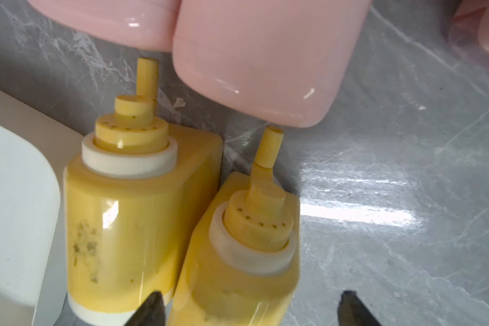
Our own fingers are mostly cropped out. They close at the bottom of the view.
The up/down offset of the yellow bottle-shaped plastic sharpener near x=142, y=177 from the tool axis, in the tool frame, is 3.2 centimetres up.
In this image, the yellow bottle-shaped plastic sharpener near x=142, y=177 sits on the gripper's left.
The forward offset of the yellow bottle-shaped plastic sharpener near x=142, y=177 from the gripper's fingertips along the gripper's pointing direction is 2.5 centimetres.
